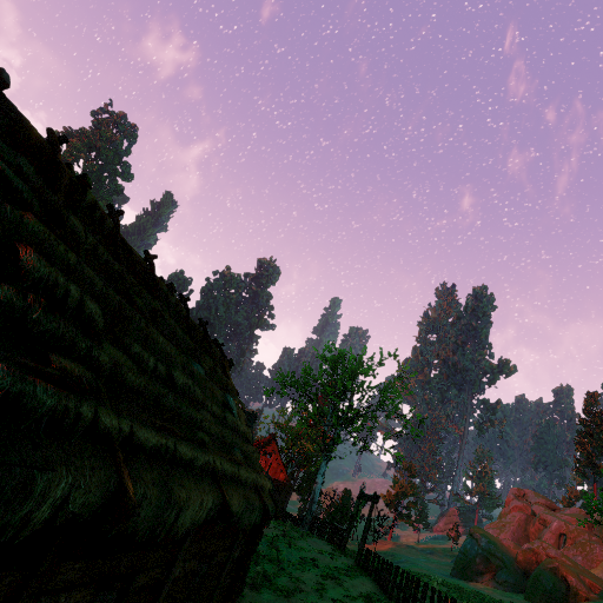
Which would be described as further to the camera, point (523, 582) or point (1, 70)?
point (523, 582)

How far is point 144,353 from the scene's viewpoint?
7360mm

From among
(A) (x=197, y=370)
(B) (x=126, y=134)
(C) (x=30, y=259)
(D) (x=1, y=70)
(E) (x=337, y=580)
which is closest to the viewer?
(C) (x=30, y=259)

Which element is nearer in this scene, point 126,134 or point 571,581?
point 571,581

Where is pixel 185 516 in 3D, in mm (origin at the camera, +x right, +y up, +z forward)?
(-1995, -3785, 6753)

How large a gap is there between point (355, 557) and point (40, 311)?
81.5 ft

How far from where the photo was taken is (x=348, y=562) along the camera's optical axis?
20380 mm

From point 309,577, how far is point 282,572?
58.3 inches

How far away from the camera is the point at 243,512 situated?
394 inches

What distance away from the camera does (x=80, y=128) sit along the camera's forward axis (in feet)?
238

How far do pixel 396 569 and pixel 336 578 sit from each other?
9.59 feet

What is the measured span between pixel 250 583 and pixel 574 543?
141ft

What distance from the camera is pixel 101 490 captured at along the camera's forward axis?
4512 mm

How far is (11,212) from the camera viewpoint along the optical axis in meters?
5.17

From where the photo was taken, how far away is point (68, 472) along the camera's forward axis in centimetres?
411

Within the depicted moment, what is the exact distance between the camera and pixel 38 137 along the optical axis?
6.79 meters

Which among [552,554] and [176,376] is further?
[552,554]

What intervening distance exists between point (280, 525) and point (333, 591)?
932cm

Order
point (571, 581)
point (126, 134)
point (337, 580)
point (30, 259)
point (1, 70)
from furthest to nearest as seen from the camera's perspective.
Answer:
point (126, 134)
point (571, 581)
point (337, 580)
point (1, 70)
point (30, 259)

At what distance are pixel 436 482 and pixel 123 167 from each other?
298 feet

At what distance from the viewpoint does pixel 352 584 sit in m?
17.4

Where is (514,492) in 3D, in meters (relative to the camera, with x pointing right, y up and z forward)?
(30.57, -27.45, 51.28)

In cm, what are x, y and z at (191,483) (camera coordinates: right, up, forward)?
(-201, -340, 717)
